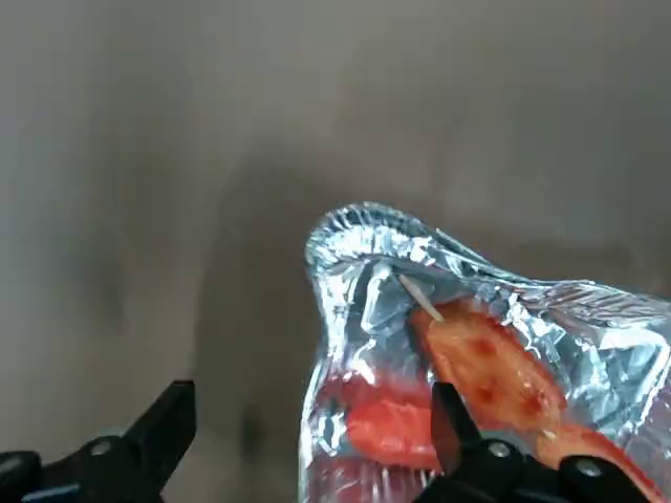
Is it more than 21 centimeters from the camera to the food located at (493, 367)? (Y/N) N
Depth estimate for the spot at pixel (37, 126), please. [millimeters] 174 millimeters
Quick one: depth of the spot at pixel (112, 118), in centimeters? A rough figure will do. 17 centimeters
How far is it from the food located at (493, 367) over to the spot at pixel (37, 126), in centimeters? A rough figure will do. 21 centimeters
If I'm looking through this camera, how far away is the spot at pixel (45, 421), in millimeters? 203 millimeters
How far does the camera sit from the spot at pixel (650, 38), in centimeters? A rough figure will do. 18 centimeters
